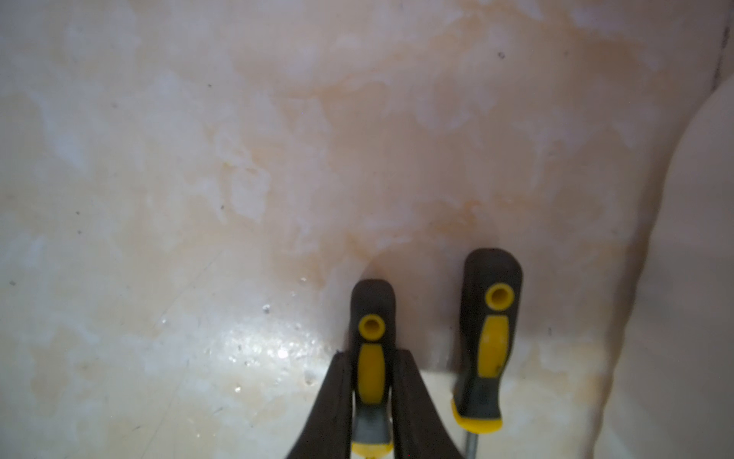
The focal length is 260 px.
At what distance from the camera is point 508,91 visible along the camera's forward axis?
81 millimetres

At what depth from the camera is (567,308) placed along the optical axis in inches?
3.62

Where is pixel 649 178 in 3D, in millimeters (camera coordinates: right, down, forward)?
(92, -15, 84)

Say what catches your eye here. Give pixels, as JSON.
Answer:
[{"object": "box wall", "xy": [695, 278]}]

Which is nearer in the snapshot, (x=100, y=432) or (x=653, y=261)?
(x=653, y=261)

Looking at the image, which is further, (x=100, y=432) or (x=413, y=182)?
(x=100, y=432)

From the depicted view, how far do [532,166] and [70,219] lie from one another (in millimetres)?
163

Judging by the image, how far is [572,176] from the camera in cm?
8.5

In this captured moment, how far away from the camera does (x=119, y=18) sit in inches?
3.21

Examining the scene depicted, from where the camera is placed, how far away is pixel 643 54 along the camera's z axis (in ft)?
0.256

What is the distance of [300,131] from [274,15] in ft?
0.107

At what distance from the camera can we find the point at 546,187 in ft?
0.281

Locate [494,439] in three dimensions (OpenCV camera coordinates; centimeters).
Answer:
(5.0, 7.8, 10.1)

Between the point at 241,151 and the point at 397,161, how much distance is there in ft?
0.175

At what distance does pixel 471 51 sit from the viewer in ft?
0.261

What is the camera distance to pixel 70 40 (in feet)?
0.273
